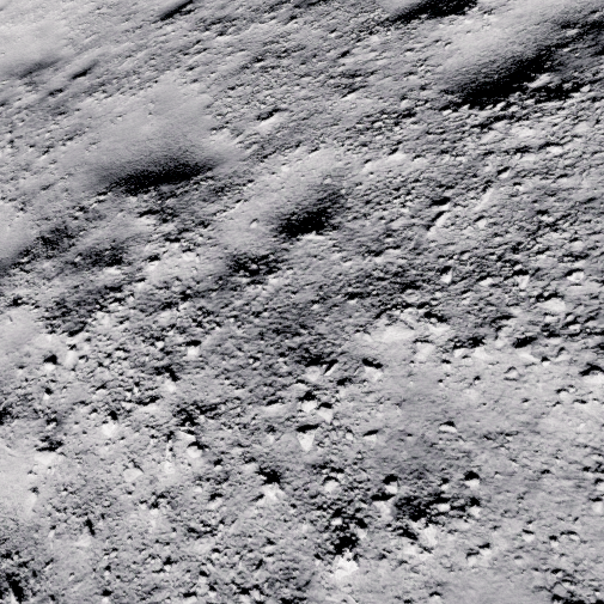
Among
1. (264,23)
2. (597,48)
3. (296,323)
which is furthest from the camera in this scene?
(264,23)

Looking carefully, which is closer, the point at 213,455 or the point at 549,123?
the point at 213,455

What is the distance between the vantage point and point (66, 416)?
6.27 ft

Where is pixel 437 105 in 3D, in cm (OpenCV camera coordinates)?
(78, -115, 232)

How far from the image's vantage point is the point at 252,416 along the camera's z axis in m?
1.65

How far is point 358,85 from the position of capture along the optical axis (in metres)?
2.64

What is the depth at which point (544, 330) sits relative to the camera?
4.91ft

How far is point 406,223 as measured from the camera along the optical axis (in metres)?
1.95

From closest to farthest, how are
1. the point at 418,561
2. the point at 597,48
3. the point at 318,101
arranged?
the point at 418,561 < the point at 597,48 < the point at 318,101

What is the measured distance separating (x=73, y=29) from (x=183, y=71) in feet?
10.9

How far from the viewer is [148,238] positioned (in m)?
2.43

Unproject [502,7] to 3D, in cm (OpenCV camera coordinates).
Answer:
(129, -190, 259)

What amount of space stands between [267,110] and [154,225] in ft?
3.92

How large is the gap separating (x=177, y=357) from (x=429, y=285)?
49.6 inches

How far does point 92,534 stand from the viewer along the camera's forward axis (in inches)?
62.0

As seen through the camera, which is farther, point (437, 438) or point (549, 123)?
point (549, 123)

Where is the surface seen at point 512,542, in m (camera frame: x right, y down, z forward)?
(0.62, 0.72, 1.20)

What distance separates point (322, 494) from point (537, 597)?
0.66m

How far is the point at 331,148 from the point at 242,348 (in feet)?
4.50

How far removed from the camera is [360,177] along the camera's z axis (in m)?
2.19

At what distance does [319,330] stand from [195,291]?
2.55 ft

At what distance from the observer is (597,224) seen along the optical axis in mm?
1659

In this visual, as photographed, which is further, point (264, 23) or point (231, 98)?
point (264, 23)
